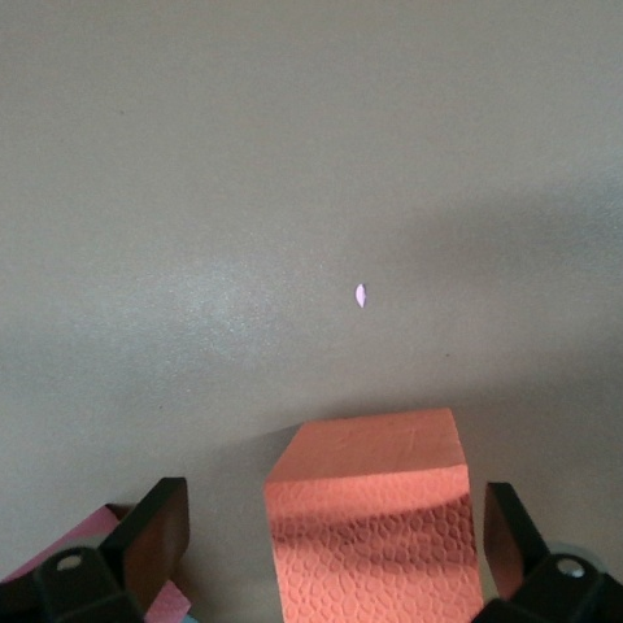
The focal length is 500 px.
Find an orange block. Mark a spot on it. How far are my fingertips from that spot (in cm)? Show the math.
Where the fingertips would meet: at (337, 507), depth: about 16.4 cm
Orange block: at (369, 502), depth: about 14.4 cm
Ahead = object depth - fingertip depth = 14.4 - 16.4 = -2.0 cm
Right of the fingertips: about 1.0 cm
Down from the fingertips: about -0.9 cm
Total distance = sqrt(ahead^2 + right^2 + down^2) = sqrt((-2.0)^2 + 1.0^2 + (-0.9)^2) = 2.4 cm
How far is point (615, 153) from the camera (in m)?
0.187
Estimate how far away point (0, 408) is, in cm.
22.0
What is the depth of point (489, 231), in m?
0.194
